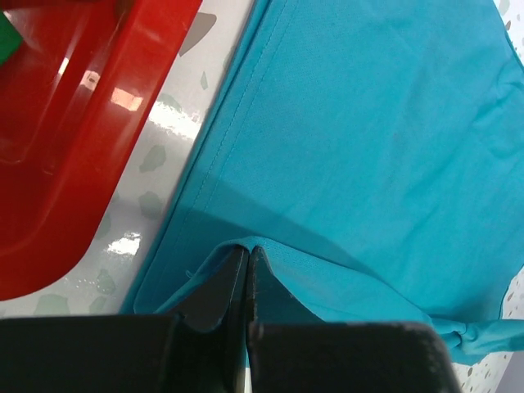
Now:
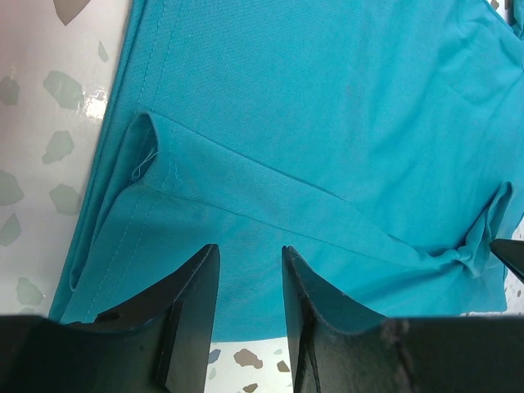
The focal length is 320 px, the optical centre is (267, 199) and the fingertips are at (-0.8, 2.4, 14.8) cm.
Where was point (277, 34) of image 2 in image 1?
[344, 83]
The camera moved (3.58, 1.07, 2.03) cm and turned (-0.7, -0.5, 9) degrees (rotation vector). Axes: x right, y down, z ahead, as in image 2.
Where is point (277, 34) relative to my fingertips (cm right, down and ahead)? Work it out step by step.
Match in image 1: (344, 83)
Lens distortion: small
Corrected for the turn = (344, 83) rotated by (0.7, 0.5, -9) degrees = (328, 67)
Shift in x = 328 - 277 = 51 px
Pixels from centre = 328 - 267 = 61 px
Depth = (focal length * move right - pixels from centre * move ahead) / shift = (320 * 3.58 - 61 * 2.03) / 51 = (1145.6 - 123.83) / 51 = 1021.77 / 51 = 20.0 cm
Right of the camera = (x - centre x) * depth / focal length = (277 - 267) * 20.0 / 320 = 0.6 cm
Down from the camera = (y - centre y) * depth / focal length = (34 - 199) * 20.0 / 320 = -10.3 cm
Offset = (right, down, depth) - fingertips = (0.6, -10.3, 20.0) - (-0.8, 2.4, 14.8) = (1.4, -12.7, 5.2) cm
Would the fingertips close on that exact spot? no
